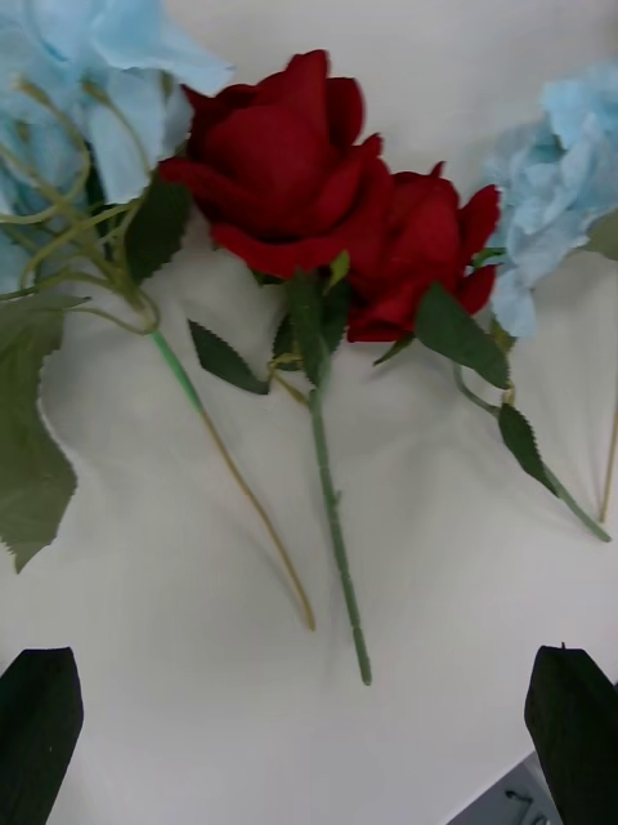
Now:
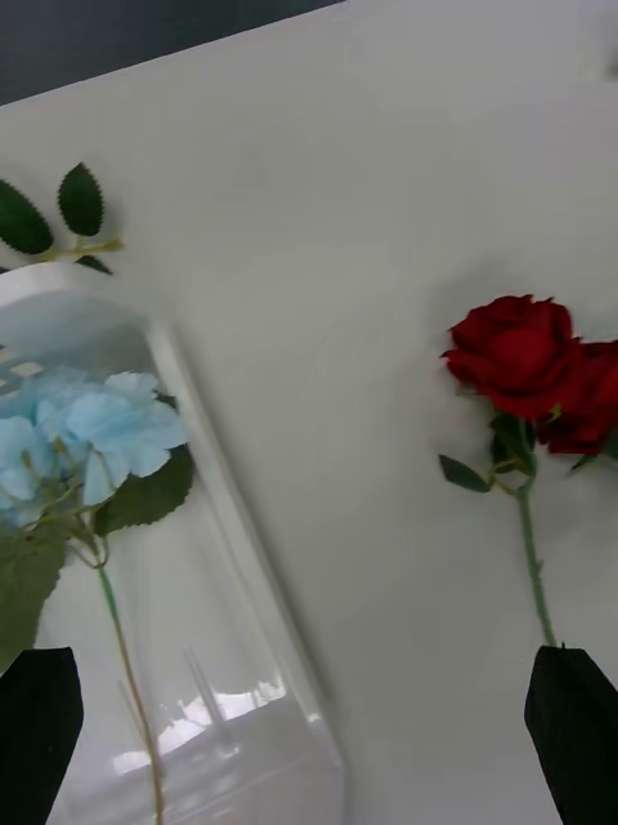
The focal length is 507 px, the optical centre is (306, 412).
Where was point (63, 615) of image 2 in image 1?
out of view
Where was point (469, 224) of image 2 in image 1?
out of view
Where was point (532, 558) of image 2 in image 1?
[326, 489]
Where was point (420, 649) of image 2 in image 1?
[169, 626]
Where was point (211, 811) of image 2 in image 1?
out of view
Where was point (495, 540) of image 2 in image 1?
[274, 469]
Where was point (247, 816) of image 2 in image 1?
out of view
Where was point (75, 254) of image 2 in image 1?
out of view
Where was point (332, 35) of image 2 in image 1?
out of view
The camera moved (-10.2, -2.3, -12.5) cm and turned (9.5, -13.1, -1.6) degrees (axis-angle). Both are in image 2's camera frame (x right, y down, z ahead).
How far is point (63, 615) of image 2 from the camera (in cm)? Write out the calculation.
Same point in image 1: out of view, so can't triangulate
Depth ≈ 33.7 cm
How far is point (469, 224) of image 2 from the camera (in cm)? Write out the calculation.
Same point in image 1: out of view, so can't triangulate
Depth ≈ 38.9 cm
